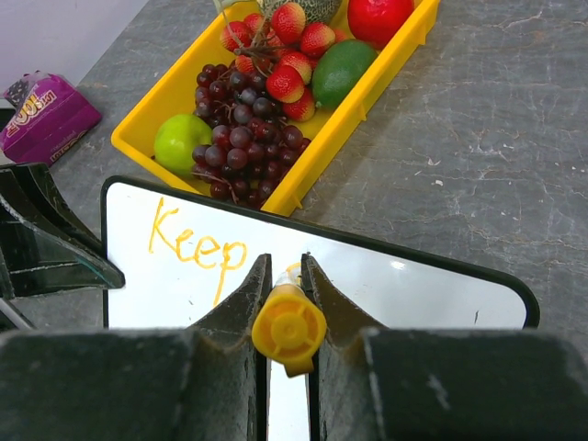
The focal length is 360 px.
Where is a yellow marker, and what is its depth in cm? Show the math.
Location: (288, 331)
Endpoints: (267, 357), (313, 304)
Size in pixels = sqrt((313 - 267)^2 + (357 - 304)^2) = 70 px
True size ≈ 1.5 cm
Depth = focal length * true size / size in pixels = 360 * 1.5 / 70 = 7.7 cm
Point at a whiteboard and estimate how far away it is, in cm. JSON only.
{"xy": [168, 238], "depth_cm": 26.2}
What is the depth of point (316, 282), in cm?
11.3
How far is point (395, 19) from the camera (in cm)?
39.8
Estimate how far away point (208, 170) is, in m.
0.37
